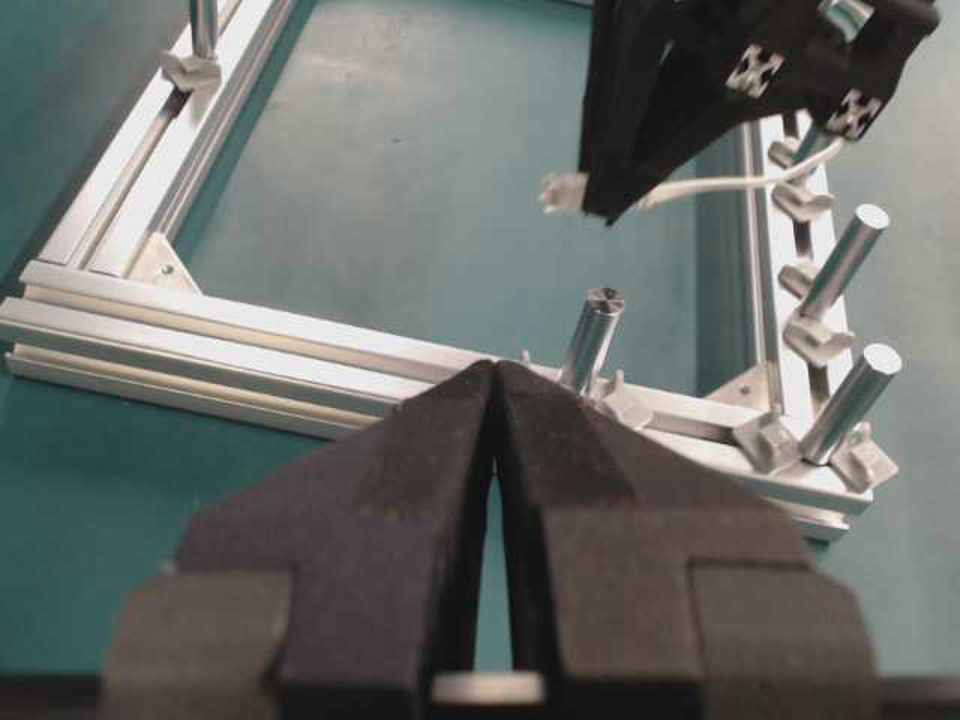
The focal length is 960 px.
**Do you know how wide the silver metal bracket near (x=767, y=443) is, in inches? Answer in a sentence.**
The estimated width of the silver metal bracket near (x=767, y=443) is 0.6 in.

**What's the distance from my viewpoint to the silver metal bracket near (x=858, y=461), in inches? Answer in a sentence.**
The range from the camera to the silver metal bracket near (x=858, y=461) is 13.2 in.

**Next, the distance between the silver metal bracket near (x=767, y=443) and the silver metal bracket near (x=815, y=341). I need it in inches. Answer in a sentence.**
The distance separating the silver metal bracket near (x=767, y=443) and the silver metal bracket near (x=815, y=341) is roughly 2.3 in.

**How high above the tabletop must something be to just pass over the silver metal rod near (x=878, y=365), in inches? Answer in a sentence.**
The top of the silver metal rod near (x=878, y=365) is 3.1 in above the tabletop.

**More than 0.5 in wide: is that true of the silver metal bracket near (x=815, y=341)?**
Yes

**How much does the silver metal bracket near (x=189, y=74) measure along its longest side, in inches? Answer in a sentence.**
The longest measurement of the silver metal bracket near (x=189, y=74) is around 1.0 in.

